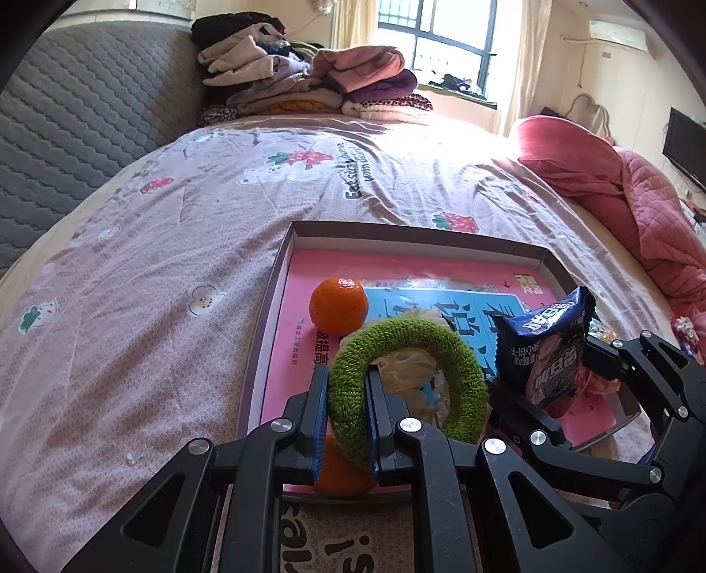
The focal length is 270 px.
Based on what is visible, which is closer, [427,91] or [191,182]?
[191,182]

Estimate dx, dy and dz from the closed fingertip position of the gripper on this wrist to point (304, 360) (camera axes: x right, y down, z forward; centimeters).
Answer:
(-2.9, 0.4, 4.7)

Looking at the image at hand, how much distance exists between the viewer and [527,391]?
0.104 m

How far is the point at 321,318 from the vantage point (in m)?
0.179

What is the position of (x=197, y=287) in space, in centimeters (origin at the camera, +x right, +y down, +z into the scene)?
(-12.9, -1.3, 20.8)

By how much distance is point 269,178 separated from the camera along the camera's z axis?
1.198 ft

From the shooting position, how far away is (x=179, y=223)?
0.913 feet

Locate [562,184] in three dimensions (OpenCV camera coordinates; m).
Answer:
(0.609, -0.338, 0.542)

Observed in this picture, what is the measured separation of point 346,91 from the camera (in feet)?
2.620

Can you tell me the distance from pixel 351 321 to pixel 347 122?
0.688 metres

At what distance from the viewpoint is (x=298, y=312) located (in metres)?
0.207

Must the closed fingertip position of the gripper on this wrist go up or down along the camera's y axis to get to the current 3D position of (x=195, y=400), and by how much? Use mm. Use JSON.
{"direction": "down", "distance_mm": 28}

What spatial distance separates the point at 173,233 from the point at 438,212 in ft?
1.123

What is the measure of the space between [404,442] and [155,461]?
150mm

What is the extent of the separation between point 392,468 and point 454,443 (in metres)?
0.022

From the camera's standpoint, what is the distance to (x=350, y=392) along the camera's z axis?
0.344 ft

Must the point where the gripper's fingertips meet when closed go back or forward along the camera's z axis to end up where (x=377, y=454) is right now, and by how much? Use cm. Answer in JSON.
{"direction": "back", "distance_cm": 5.8}

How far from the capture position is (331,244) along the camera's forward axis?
26.0cm

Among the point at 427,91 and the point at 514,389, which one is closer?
the point at 514,389

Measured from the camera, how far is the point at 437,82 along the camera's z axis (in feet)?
6.605

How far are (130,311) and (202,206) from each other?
0.594ft

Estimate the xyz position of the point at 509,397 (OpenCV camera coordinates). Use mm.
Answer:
(76, 45, 107)

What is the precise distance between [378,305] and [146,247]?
0.866 feet

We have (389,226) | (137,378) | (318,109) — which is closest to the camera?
(137,378)

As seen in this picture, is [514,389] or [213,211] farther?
[213,211]

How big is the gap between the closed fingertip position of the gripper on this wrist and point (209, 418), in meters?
0.093

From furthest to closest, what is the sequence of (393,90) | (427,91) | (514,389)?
(427,91), (393,90), (514,389)
